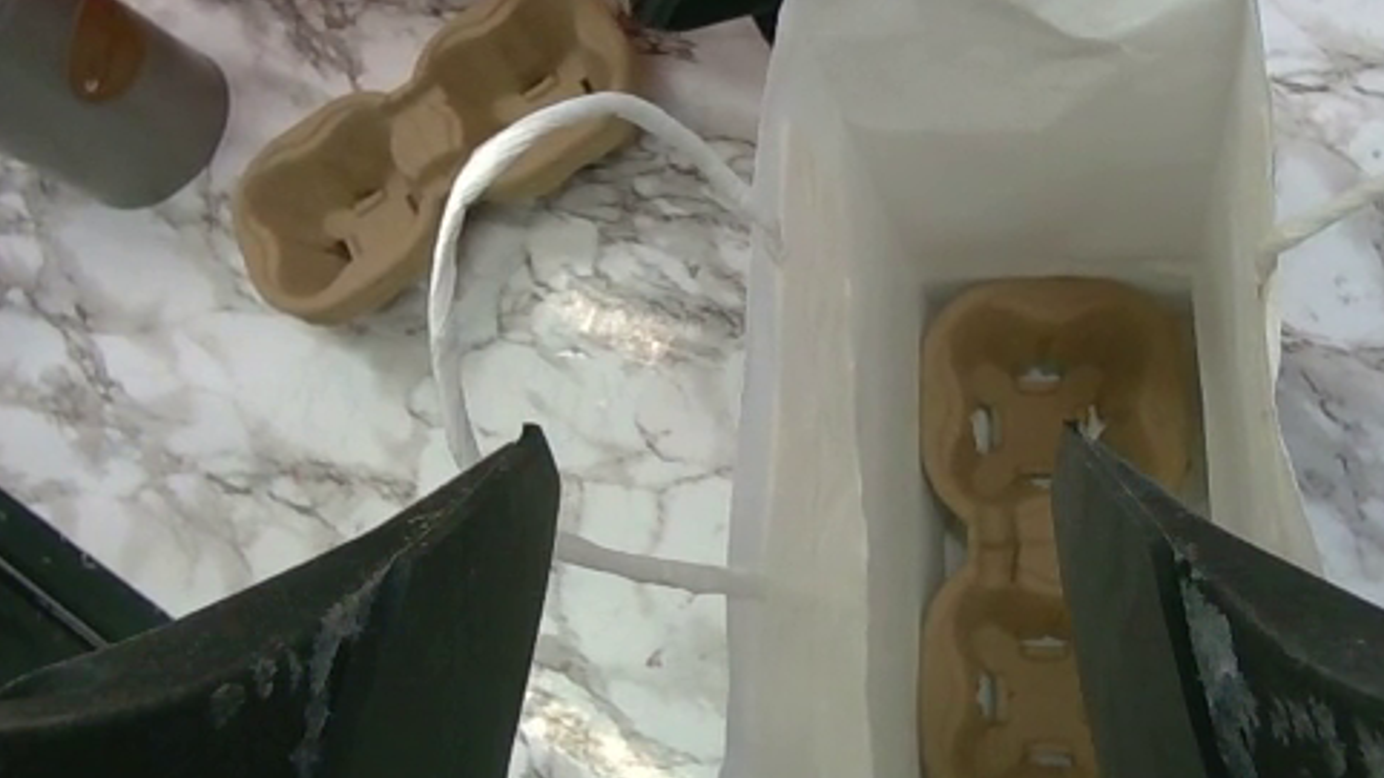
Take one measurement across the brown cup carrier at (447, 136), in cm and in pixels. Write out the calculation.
Actual span ≈ 21.4 cm
Endpoints: (252, 278), (610, 18)
Span in the image = √((610 − 252)² + (278 − 18)²) = 442 px
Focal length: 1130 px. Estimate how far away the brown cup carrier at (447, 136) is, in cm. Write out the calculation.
Depth = focal length × actual span / span in the image = 1130 × 21.4 / 442 = 54.7 cm
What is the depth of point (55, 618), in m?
0.58
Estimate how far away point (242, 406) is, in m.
0.59
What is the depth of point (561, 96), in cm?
57.9
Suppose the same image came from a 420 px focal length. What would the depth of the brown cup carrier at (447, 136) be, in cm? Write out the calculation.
Depth = focal length × actual span / span in the image = 420 × 21.4 / 442 = 20.3 cm
